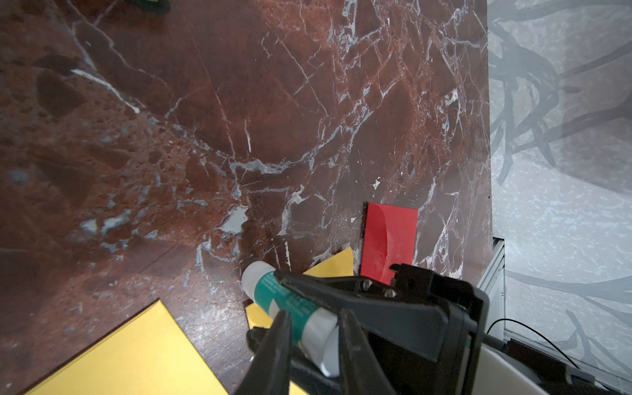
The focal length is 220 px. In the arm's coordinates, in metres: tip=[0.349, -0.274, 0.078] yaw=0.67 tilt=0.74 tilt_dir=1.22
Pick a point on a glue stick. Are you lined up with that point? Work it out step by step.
Glue stick: at (273, 295)
Spot straight below the gripper: (301, 310)
Offset right in the picture ≈ 0.000 m
Offset up in the picture ≈ -0.005 m, ignoring height (the point only appears above the landing spot because of the viewpoint)
Picture right, in the arm's axes = (cos(yaw), sin(yaw)) = (cos(0.67), sin(0.67)) = (0.784, 0.621)
Picture up, in the arm's axes = (-sin(yaw), cos(yaw)) = (-0.621, 0.784)
Move = offset right · picture right + offset up · picture up = 0.000 · (0.784, 0.621) + (-0.005) · (-0.621, 0.784) = (0.003, -0.004) m
New position = tip + move = (0.349, -0.274) + (0.003, -0.004) = (0.352, -0.278) m
Length of the move = √(0.003² + (-0.004)²) = 0.005 m
Lined up (within 0.02 m)? 0.005 < 0.02, so yes
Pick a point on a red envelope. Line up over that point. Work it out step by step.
Red envelope: at (390, 235)
Spot straight below the gripper: (301, 310)
Offset right in the picture ≈ 0.174 m
Offset up in the picture ≈ -0.011 m, ignoring height (the point only appears above the landing spot because of the viewpoint)
Picture right, in the arm's axes = (cos(yaw), sin(yaw)) = (cos(0.67), sin(0.67)) = (0.784, 0.621)
Picture up, in the arm's axes = (-sin(yaw), cos(yaw)) = (-0.621, 0.784)
Move = offset right · picture right + offset up · picture up = 0.174 · (0.784, 0.621) + (-0.011) · (-0.621, 0.784) = (0.143, 0.099) m
New position = tip + move = (0.349, -0.274) + (0.143, 0.099) = (0.492, -0.175) m
Length of the move = √(0.143² + 0.099²) = 0.174 m
Lined up before the move (within 0.02 m)? 0.174 ≥ 0.02, so no
